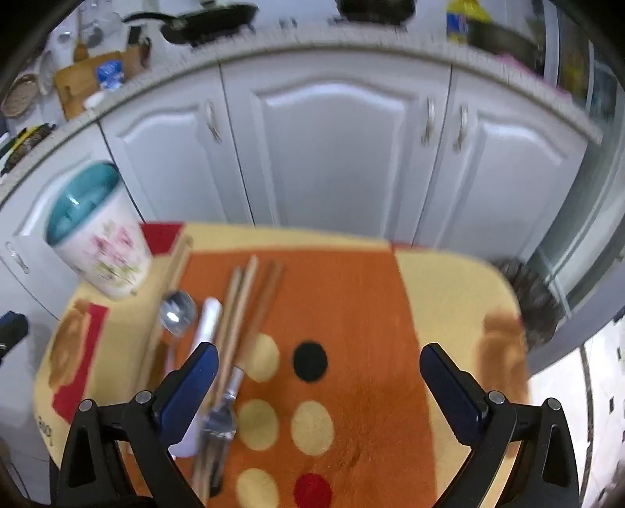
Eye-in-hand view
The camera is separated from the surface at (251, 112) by 16 in.
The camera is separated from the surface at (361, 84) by 13 in.
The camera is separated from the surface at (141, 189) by 23 in.
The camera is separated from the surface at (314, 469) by 5 in.
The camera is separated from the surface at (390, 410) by 6 in.
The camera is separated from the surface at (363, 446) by 5 in.
